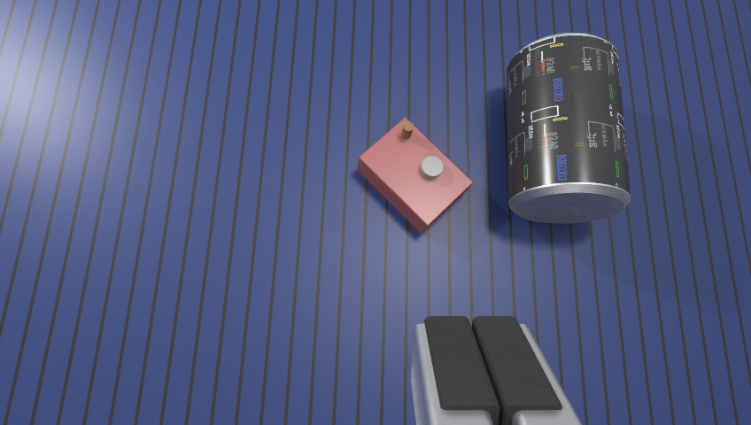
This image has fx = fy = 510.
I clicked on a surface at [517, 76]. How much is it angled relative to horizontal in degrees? about 74 deg
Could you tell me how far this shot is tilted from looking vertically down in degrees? about 17 deg
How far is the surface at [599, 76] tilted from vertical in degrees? about 79 deg
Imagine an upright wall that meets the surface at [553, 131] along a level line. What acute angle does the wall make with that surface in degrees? about 56 deg
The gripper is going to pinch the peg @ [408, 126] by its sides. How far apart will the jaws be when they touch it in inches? about 0.3in
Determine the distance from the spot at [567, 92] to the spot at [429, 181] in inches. about 4.0in
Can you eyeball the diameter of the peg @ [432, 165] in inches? about 0.6in
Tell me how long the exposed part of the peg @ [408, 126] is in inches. about 0.5in
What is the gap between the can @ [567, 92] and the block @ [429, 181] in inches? about 0.9in
